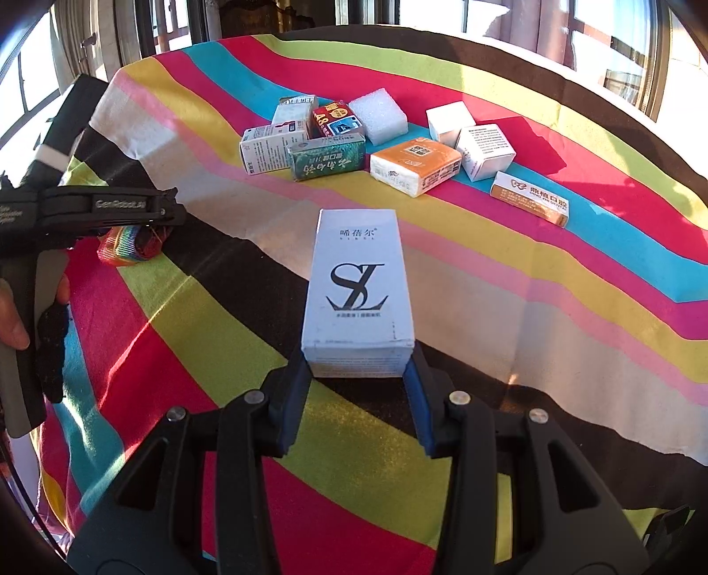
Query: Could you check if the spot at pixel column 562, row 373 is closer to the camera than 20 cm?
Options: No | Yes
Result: Yes
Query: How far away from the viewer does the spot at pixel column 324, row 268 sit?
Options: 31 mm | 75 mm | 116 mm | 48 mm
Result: 116 mm
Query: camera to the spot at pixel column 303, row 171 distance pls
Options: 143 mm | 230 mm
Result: 230 mm
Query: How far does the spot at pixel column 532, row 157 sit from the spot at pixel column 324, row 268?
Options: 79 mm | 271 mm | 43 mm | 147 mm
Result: 271 mm
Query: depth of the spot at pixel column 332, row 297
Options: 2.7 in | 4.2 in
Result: 4.2 in
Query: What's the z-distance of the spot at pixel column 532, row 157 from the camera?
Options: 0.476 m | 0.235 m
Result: 0.235 m
